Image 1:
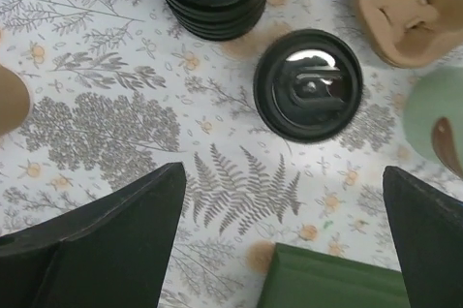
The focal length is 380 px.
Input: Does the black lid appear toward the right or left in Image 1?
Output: right
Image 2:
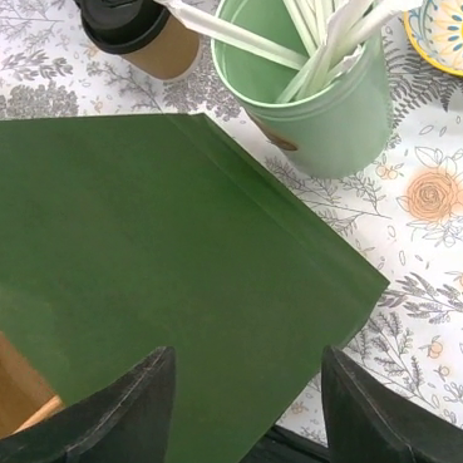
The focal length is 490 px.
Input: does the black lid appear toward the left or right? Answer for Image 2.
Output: left
